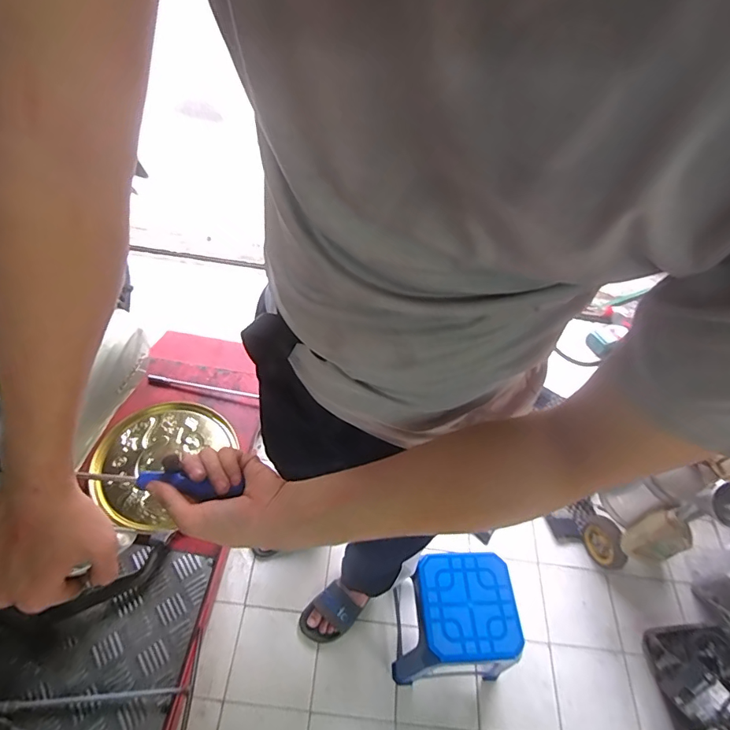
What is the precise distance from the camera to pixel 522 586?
1.243 meters

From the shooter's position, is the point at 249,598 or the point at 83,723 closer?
the point at 83,723

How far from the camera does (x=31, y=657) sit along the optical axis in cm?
62.4

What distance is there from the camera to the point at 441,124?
20.4cm

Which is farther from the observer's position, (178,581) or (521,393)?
(178,581)

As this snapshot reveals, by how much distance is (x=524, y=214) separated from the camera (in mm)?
207

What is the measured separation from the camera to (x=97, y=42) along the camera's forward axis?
230mm

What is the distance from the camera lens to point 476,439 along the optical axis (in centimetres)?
35.0

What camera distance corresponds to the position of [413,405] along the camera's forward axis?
40.6cm

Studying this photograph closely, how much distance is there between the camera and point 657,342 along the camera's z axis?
0.802 ft

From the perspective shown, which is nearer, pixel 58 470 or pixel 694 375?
pixel 694 375

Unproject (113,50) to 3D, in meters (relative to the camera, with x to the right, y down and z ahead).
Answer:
(-0.132, -0.165, 0.236)

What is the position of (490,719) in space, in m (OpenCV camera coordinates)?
(0.280, 0.796, 1.008)

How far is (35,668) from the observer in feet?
2.024

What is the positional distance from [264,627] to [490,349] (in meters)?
1.020

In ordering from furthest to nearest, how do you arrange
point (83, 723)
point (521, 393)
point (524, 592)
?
point (524, 592), point (83, 723), point (521, 393)

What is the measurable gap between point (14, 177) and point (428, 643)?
991 mm

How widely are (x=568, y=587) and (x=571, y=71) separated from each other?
1.351 meters

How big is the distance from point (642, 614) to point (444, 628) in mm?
613

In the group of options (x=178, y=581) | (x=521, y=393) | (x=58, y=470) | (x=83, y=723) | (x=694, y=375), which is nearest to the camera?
(x=694, y=375)

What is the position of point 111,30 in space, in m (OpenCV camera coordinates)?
(-0.129, -0.170, 0.230)

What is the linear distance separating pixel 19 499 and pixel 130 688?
469mm

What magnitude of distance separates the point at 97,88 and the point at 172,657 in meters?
0.724
